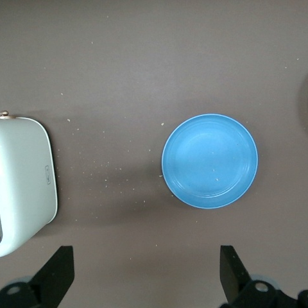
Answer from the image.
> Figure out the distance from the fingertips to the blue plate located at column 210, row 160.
38.5 centimetres
